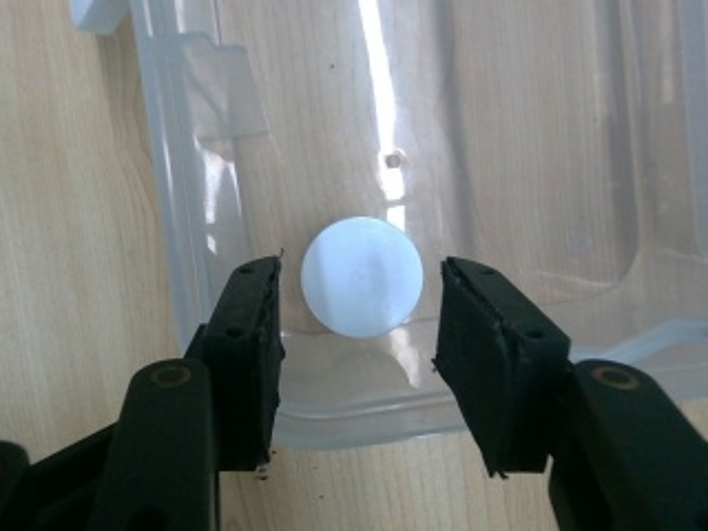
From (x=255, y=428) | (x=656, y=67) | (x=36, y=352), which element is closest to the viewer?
(x=255, y=428)

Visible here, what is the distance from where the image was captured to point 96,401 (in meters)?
0.205

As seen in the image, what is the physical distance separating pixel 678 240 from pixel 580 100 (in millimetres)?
78

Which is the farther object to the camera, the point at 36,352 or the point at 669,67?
the point at 669,67

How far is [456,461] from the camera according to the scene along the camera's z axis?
223 mm

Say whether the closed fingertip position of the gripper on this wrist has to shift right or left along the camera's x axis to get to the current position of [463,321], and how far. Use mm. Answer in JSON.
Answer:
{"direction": "right", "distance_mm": 20}

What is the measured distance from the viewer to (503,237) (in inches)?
8.61

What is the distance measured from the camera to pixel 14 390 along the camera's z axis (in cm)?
20.1

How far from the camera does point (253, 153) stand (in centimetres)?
20.5

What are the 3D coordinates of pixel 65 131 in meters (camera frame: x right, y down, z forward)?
(-0.124, -0.057, 0.197)

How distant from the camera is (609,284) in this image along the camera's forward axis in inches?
8.87

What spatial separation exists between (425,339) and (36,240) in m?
0.176

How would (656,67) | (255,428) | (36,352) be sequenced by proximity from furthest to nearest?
(656,67) > (36,352) > (255,428)

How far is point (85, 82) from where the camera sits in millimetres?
197

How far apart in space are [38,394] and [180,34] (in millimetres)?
169

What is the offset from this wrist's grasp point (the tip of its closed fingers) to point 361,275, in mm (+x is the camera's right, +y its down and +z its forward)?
(1, -3, 43)

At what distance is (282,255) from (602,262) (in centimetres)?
14.4

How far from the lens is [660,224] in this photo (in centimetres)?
22.6

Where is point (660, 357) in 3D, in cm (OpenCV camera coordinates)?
(14.0, 4.2, 23.0)

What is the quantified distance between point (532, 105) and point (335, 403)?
0.519ft

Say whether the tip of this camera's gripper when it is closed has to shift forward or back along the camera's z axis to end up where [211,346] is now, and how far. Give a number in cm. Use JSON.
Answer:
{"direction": "back", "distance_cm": 4.0}

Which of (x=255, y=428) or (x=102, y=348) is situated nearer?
(x=255, y=428)

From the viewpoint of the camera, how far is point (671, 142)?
0.737 feet

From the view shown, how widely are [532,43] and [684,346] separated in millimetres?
154

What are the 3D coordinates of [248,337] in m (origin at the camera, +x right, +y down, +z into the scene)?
(-0.016, 0.011, 0.073)

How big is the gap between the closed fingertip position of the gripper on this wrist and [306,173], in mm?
108
